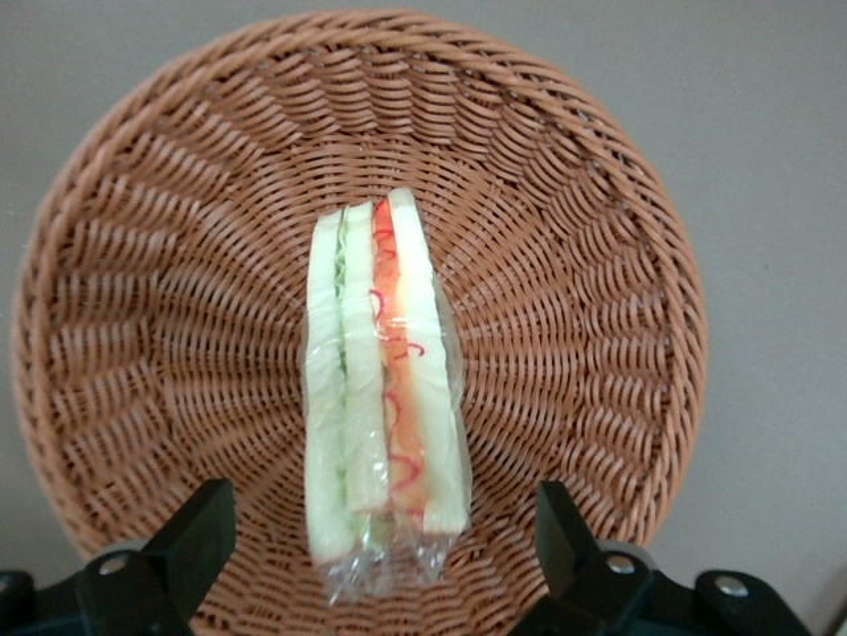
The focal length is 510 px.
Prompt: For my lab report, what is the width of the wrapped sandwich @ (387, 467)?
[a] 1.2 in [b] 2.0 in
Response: [b]

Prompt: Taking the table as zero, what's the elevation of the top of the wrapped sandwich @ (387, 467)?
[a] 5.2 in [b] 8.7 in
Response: [a]

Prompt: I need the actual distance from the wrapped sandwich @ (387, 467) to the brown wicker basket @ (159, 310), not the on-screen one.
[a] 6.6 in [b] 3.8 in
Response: [a]

